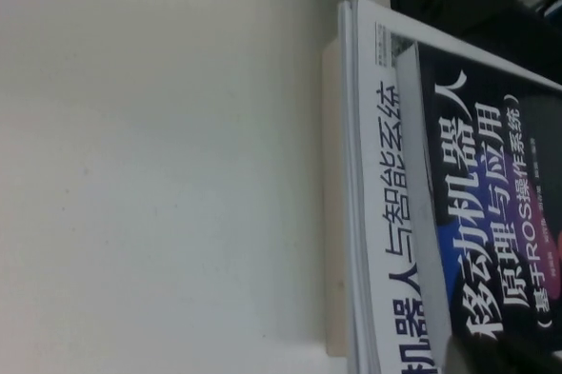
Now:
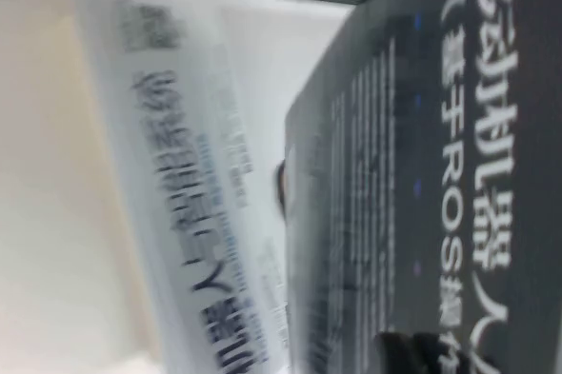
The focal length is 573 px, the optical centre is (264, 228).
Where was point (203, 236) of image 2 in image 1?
[405, 234]
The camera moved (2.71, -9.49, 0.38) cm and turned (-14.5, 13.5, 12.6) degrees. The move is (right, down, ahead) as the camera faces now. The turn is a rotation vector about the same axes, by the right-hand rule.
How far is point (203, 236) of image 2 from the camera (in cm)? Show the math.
Same point in image 1: (405, 234)
Lens distortion: small
Corrected for the turn = (405, 234) rotated by (14.5, -13.5, -12.6) degrees = (252, 72)
Shift in y = 72 - 236 = -164 px
Pixels from centre = 72 - 228 = -156 px
Depth = (focal length * move down - pixels from centre * move ahead) / shift = (573 * (-9.49) - (-156) * 0.38) / (-164) = (-5437.77 - (-59.28)) / (-164) = -5378.49 / (-164) = 32.8 cm
